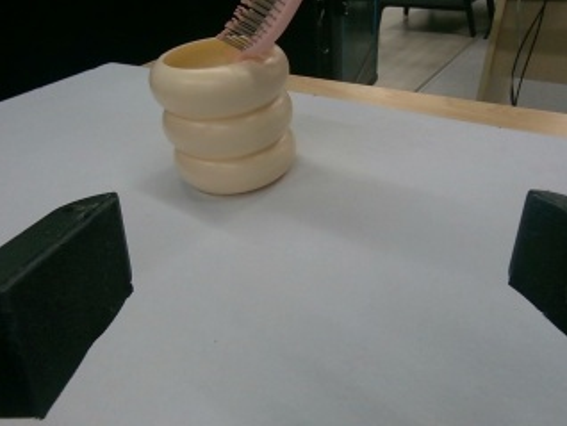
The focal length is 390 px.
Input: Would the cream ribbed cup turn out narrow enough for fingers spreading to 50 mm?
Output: No.
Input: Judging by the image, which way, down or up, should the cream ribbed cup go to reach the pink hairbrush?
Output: Up.
